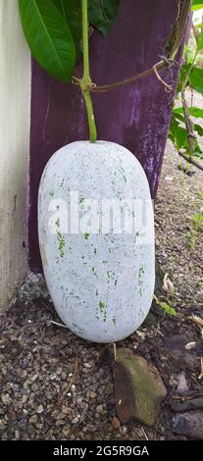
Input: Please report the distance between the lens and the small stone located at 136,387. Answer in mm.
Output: It's about 1248 mm away.
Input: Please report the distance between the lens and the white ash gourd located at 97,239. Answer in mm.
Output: It's about 1203 mm away.
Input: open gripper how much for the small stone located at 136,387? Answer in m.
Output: About 0.090 m.
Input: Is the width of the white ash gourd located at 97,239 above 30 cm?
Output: No.
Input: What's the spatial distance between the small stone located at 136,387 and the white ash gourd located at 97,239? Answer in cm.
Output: Roughly 28.2 cm.
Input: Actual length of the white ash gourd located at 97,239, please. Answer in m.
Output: Roughly 0.356 m at its longest.
